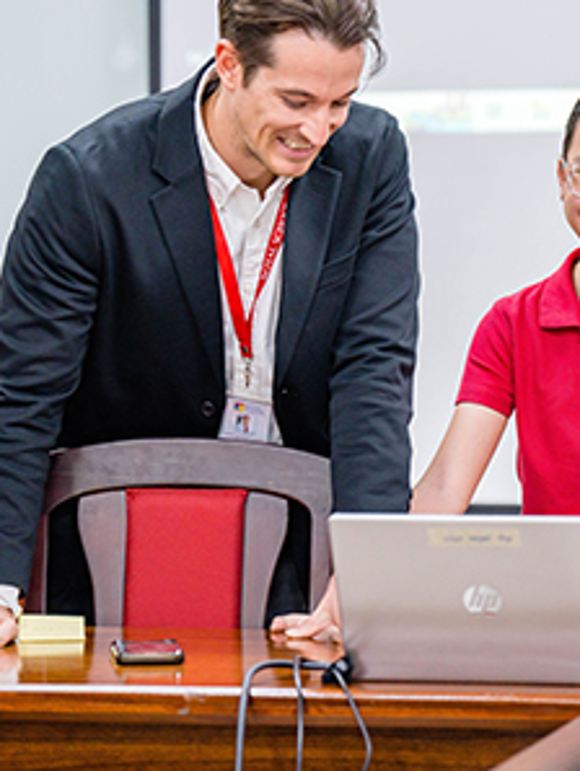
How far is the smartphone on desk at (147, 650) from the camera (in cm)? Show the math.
Endpoints: (111, 652), (184, 652)
Actual size: about 8.2 cm
Size in pixels = 184 - 111 = 73 px
Focal length: about 3030 px
Depth = focal length * actual size / size in pixels = 3030 * 8.2 / 73 = 340.4 cm
